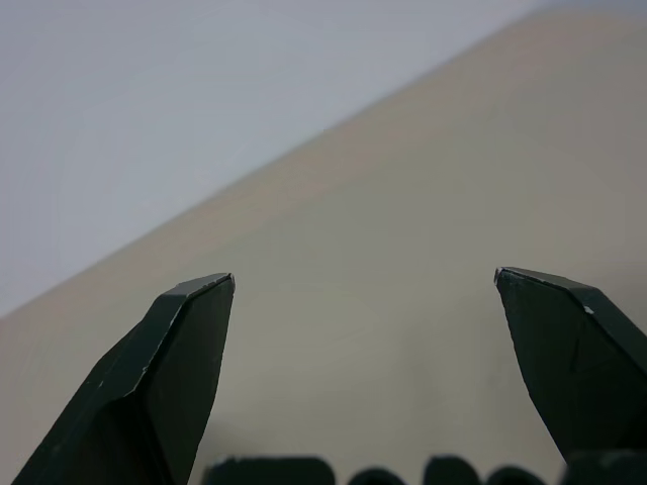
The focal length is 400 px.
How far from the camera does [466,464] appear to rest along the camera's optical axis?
54mm

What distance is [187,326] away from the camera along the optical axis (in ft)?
0.235

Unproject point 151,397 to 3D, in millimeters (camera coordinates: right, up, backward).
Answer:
(-25, -23, -60)

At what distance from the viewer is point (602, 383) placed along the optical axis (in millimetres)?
66

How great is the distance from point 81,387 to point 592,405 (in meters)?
0.083

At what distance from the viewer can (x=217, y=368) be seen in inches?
3.52

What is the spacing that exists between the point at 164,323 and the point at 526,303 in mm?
76

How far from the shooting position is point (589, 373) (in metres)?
0.069

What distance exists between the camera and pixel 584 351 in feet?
0.229

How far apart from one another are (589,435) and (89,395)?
82mm

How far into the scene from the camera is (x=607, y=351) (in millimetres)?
65

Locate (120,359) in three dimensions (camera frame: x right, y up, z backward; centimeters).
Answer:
(-3.1, -1.8, -6.2)

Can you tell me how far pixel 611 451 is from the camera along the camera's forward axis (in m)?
0.064

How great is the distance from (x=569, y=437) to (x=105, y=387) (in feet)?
0.266

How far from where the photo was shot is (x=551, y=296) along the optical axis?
79 millimetres

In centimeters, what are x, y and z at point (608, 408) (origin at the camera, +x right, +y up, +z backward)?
(4.8, -2.7, -6.5)
